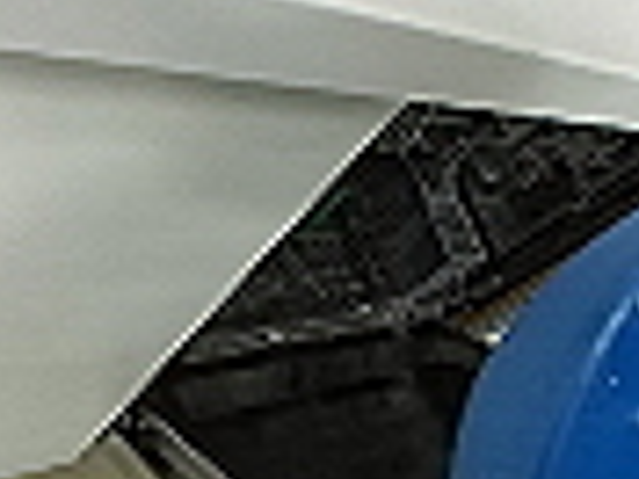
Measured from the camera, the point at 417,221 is 943 mm away.
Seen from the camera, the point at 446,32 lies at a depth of 260 mm.
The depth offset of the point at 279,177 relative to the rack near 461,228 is -534 mm.
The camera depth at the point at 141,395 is 696 mm.
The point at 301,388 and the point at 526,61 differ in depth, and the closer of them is the point at 526,61.
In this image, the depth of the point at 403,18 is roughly 244 mm.
